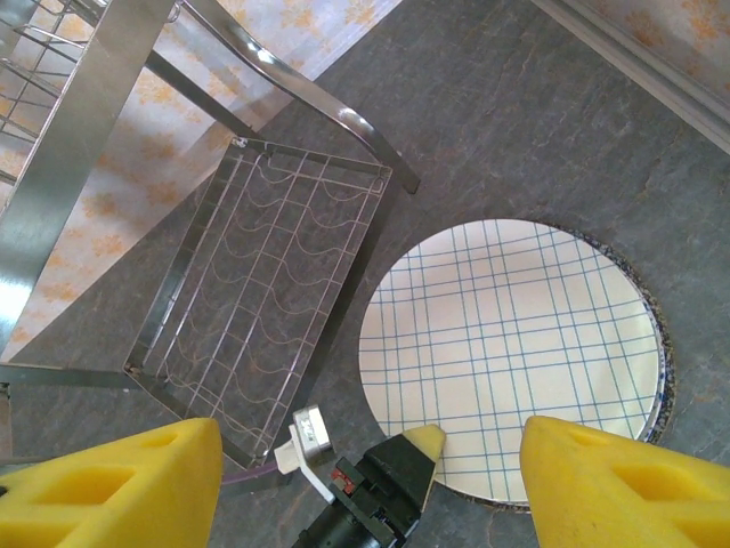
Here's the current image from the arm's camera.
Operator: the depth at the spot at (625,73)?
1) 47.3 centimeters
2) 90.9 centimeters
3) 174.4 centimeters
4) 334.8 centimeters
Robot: 1)
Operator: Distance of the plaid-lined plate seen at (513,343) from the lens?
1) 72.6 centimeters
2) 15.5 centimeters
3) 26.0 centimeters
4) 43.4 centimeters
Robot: 4)
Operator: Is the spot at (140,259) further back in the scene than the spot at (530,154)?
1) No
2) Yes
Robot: 2)
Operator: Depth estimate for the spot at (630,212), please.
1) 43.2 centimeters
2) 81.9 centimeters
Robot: 1)
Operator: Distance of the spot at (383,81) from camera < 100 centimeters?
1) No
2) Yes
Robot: 2)
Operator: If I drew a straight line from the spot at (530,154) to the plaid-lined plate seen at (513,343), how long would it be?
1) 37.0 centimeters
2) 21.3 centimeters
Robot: 2)
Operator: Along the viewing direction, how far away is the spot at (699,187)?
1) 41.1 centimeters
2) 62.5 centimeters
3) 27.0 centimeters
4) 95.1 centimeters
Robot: 1)
